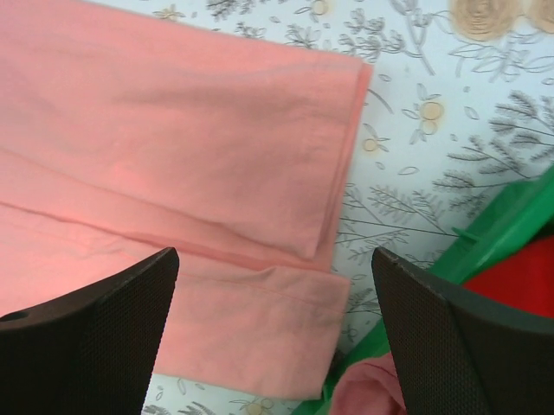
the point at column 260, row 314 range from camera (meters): 0.233
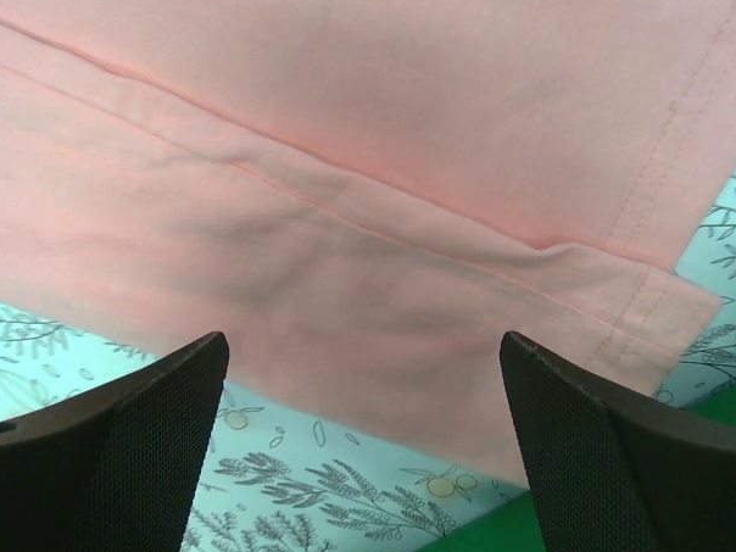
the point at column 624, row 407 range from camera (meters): 0.086
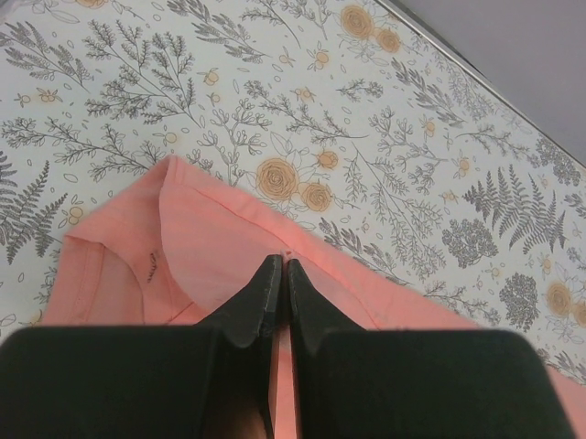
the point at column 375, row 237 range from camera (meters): 0.345
